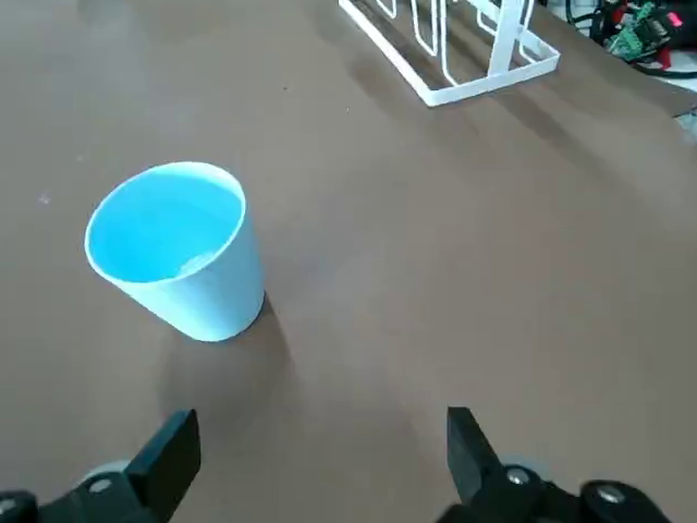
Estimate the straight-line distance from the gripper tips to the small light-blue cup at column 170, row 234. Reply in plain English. The small light-blue cup at column 170, row 234 is located 14.9 cm from the end effector's fingertips.
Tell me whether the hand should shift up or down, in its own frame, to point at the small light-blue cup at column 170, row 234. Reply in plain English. In the end effector's frame, the vertical direction toward the small light-blue cup at column 170, row 234 is up.
